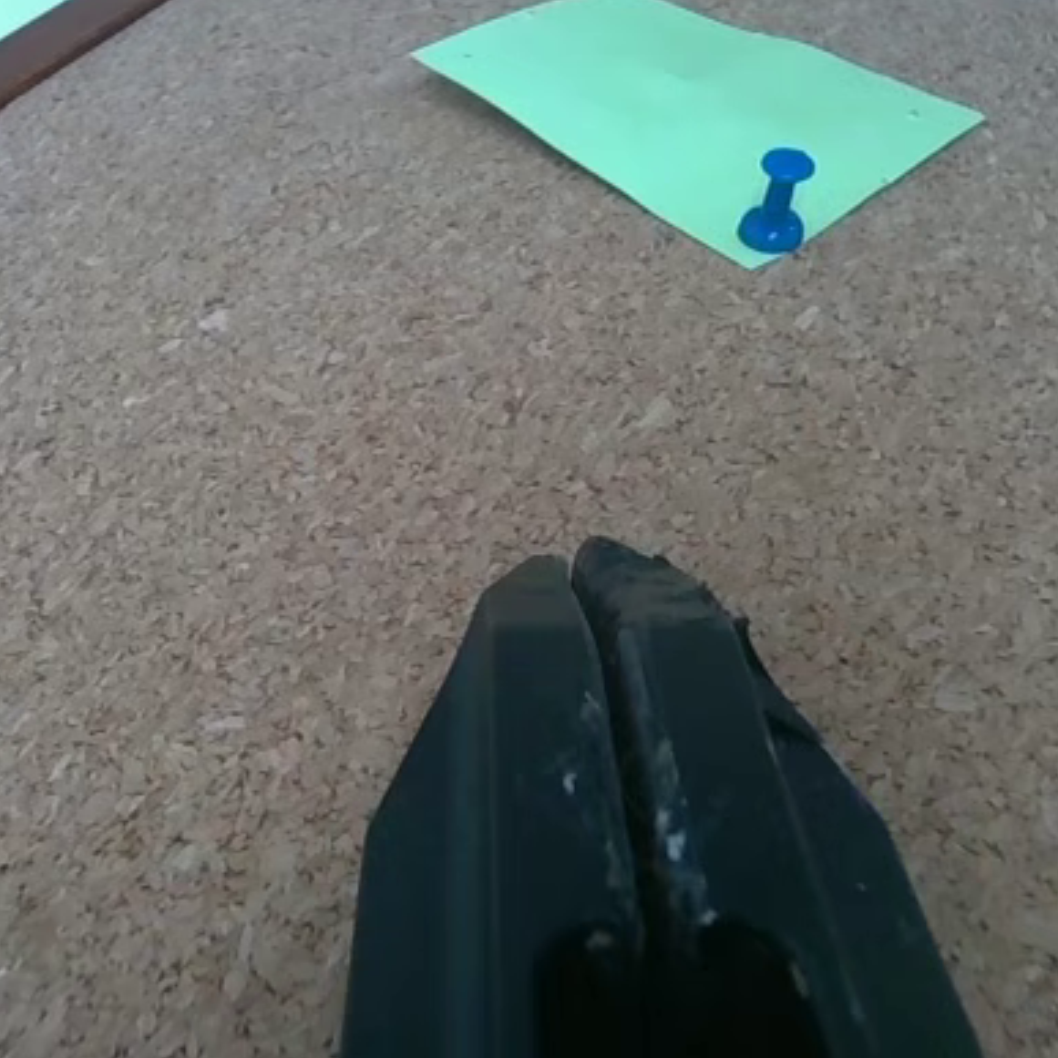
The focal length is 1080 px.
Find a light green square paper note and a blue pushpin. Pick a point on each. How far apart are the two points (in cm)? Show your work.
Light green square paper note: pixel (668, 99), depth ≈ 17.1 cm
Blue pushpin: pixel (772, 228), depth ≈ 14.2 cm
Gap in the image plane ≈ 2.9 cm
Depth gap = 17.1 - 14.2 = 2.9 cm
Straight-line distance = √(gap in the image plane² + depth gap²) = √(2.9² + 2.9²) = 4.1 cm
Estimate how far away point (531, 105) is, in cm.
17.3
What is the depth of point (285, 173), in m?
0.17
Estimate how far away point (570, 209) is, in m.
0.15
